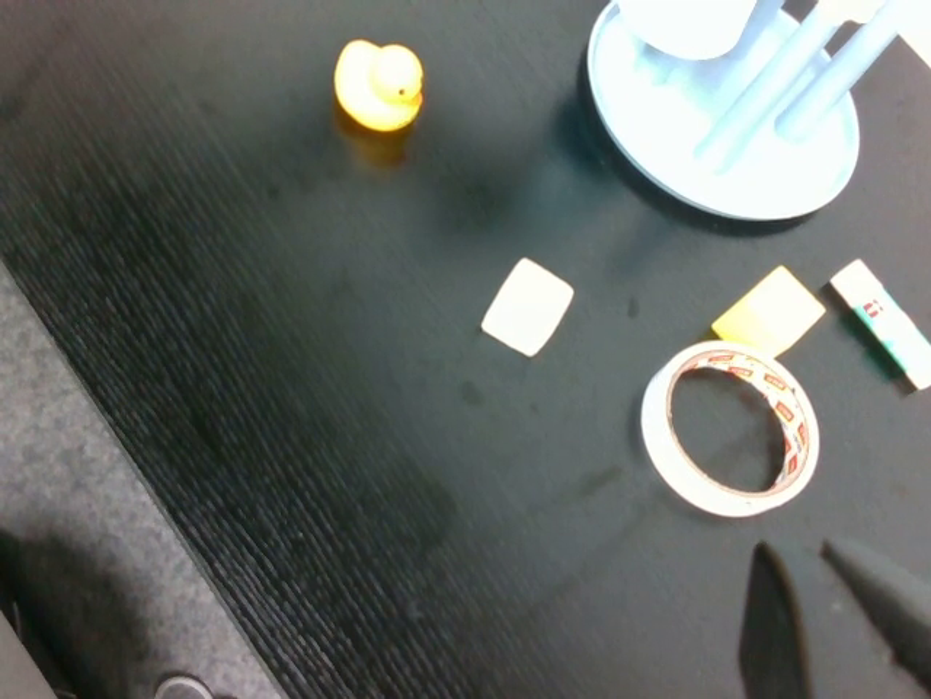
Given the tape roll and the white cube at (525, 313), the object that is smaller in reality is the white cube.
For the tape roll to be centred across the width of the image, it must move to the left.
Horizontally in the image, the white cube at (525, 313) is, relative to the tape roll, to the left.
